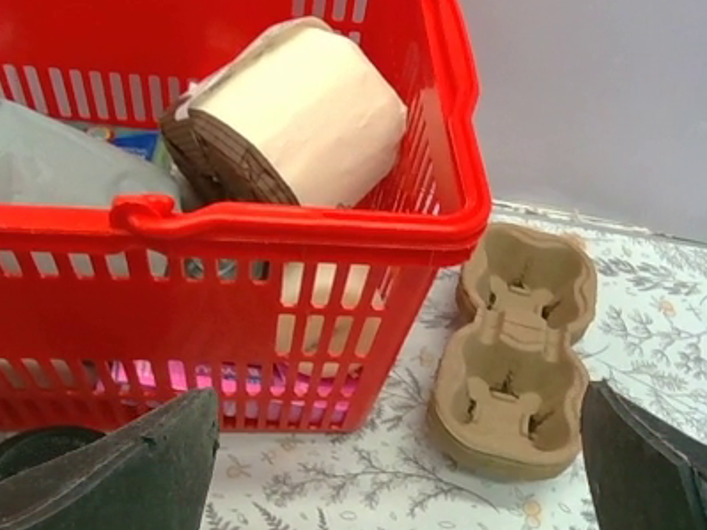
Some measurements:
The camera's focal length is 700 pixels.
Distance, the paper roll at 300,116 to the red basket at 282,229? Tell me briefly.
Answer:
Roughly 0.14 m in a straight line.
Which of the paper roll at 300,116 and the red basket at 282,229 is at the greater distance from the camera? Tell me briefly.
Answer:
The paper roll, I'd say.
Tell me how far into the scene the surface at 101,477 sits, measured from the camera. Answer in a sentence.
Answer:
It's about 0.10 m away.
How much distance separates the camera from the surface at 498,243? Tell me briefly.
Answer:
About 0.56 m from the camera.
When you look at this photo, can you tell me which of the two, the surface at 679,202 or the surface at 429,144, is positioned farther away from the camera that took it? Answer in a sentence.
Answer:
The surface at 679,202 is further.
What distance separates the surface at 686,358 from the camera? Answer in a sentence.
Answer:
It's about 0.57 m away.
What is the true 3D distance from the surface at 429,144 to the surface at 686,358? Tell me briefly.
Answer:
Around 0.35 m.
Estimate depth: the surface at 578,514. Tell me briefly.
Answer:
Around 0.47 m.
